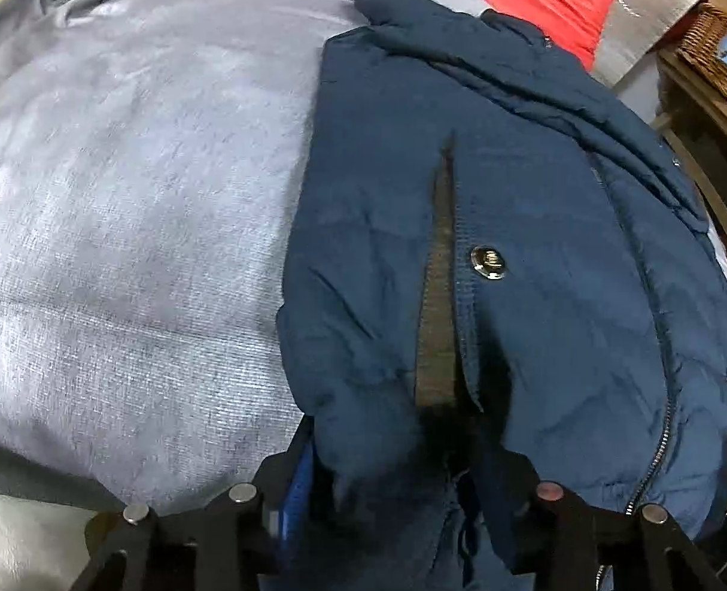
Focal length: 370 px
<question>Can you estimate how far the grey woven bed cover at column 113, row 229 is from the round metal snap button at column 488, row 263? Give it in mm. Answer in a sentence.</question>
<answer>The straight-line distance between the round metal snap button at column 488, row 263 and the grey woven bed cover at column 113, row 229 is 157 millimeters.</answer>
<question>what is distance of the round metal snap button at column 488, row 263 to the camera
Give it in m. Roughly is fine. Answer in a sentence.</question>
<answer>The round metal snap button at column 488, row 263 sits 0.14 meters from the camera.</answer>
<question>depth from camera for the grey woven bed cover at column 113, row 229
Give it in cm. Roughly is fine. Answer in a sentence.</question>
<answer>From where the picture was taken, the grey woven bed cover at column 113, row 229 is about 13 centimeters away.</answer>
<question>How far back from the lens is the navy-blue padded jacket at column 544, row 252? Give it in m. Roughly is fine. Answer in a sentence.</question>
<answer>Along the camera's viewing axis, the navy-blue padded jacket at column 544, row 252 is 0.16 meters out.</answer>
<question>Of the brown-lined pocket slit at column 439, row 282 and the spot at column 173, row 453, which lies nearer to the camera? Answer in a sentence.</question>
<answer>Out of the brown-lined pocket slit at column 439, row 282 and the spot at column 173, row 453, closest to the camera is the spot at column 173, row 453.</answer>
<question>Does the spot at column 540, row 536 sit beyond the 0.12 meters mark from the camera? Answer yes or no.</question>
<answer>no</answer>
